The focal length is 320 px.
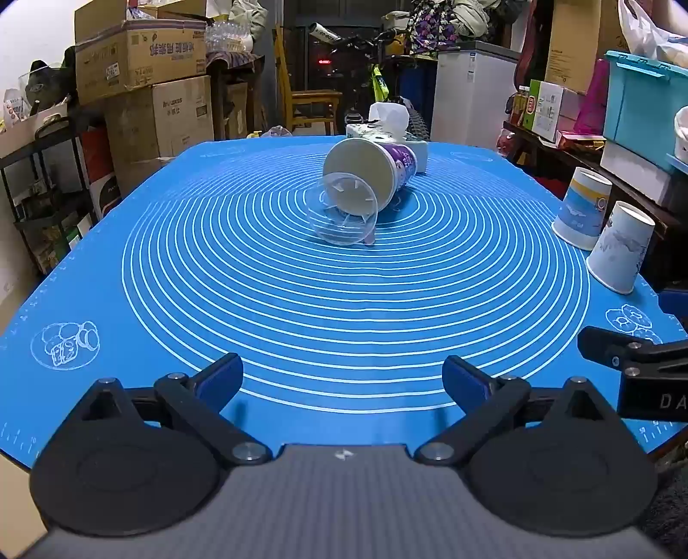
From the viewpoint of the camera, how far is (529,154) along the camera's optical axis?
43.46 inches

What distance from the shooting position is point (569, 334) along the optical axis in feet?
0.64

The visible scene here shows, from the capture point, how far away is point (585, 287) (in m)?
0.24

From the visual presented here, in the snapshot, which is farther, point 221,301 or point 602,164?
point 602,164

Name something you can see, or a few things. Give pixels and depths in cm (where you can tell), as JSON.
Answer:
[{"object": "teal bin", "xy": [641, 103]}, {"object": "blue mat", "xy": [301, 310], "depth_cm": 21.4}, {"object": "tissue box", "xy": [387, 129], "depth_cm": 44.0}, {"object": "clear plastic cup", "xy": [342, 215]}, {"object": "white fridge", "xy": [473, 95], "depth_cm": 123.3}]

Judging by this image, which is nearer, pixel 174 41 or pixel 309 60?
pixel 174 41

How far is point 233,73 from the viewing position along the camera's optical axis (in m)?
1.28

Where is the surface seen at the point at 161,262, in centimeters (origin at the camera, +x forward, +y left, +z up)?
(25.4, 16.4, 1.5)

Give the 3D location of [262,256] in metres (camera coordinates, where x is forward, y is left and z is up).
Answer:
(0.264, 0.070, 0.020)

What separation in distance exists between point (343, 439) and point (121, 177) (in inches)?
46.10

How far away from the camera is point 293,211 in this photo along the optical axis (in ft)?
1.09

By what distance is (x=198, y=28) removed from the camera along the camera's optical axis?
32.05 inches

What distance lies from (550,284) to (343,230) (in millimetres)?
200

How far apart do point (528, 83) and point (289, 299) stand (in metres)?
1.38

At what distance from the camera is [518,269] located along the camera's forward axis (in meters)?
0.26

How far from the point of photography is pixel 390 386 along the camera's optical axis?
0.547 ft

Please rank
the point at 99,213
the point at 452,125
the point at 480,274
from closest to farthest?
the point at 480,274 → the point at 99,213 → the point at 452,125

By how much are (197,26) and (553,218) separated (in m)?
1.25
